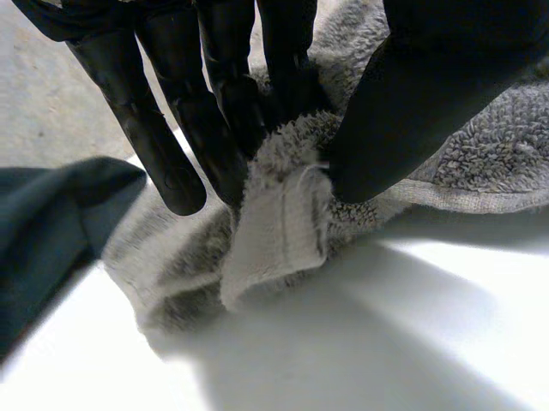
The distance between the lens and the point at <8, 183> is 9.3 inches.
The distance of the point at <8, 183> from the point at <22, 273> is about 3.0 inches.
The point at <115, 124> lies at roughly 22.4 inches from the camera.
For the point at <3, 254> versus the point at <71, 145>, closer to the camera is the point at <3, 254>.
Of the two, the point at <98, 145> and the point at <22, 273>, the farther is the point at <98, 145>.
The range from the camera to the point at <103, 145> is 22.3 inches.
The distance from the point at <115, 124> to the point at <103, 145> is 1.6 inches.
